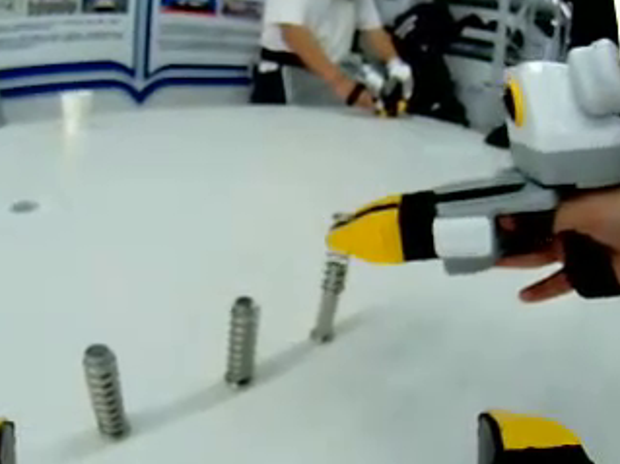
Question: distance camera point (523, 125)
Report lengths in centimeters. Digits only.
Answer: 19.8

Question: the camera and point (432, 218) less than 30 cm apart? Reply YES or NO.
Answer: YES

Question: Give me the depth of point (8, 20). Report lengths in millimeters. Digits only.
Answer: 1397

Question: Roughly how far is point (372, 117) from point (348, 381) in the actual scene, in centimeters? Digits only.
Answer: 128.5

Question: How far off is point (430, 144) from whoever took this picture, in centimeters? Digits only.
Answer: 108.9

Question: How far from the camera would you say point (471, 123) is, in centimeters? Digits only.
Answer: 228.6

